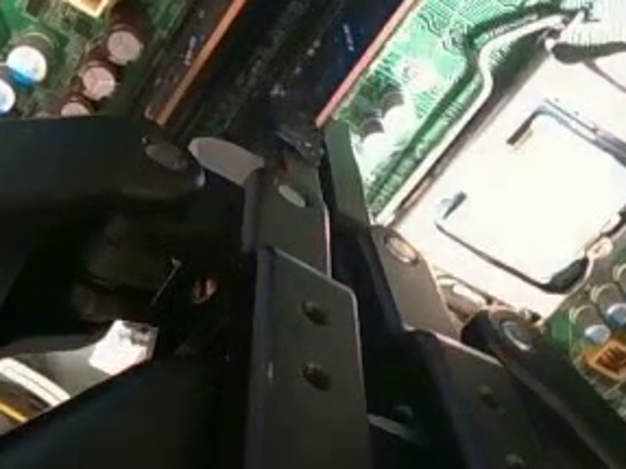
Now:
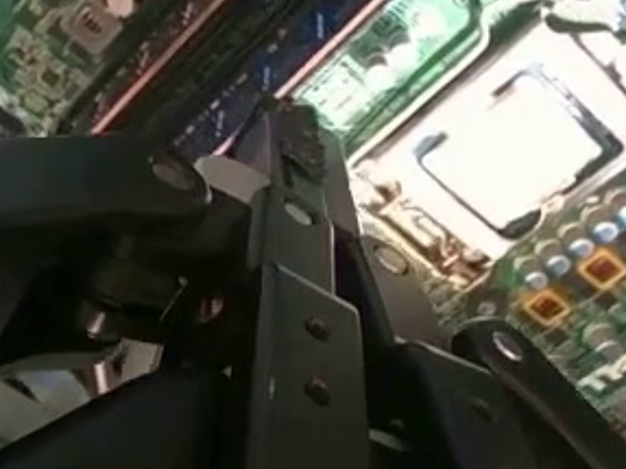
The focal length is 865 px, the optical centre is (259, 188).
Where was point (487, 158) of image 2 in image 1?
[516, 210]
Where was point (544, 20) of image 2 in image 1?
[551, 51]
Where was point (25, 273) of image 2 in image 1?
on the gripper
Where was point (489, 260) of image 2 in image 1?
[540, 318]
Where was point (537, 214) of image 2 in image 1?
[584, 262]
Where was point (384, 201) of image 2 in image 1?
hidden
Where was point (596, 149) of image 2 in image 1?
out of view
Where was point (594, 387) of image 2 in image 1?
out of view
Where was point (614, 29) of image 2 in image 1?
out of view
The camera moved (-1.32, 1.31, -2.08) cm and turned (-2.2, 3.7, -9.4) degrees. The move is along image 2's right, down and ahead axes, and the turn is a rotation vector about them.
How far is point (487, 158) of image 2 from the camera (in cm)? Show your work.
Same point in image 1: (516, 210)
Lens distortion: small
Without the rotation = (516, 210) rotated by (2.2, -3.7, 9.4) degrees = (452, 213)
Shift in y = 213 - 158 = 55 px
Pixels from centre = 213 - 188 = 25 px
Depth = (focal length * move down - pixels from centre * move ahead) / shift = (865 * 1.31 - 25 * (-2.08)) / 55 = (1133.15 - (-52)) / 55 = 1185.15 / 55 = 21.5 cm
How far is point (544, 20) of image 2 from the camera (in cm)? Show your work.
Same point in image 1: (551, 51)
Lens distortion: small
Without the rotation = (551, 51) rotated by (2.2, -3.7, 9.4) degrees = (512, 64)
Shift in y = 64 - 20 = 44 px
Pixels from centre = 64 - 188 = -124 px
Depth = (focal length * move down - pixels from centre * move ahead) / shift = (865 * 1.31 - (-124) * (-2.08)) / 44 = (1133.15 - 257.92) / 44 = 875.23 / 44 = 19.9 cm
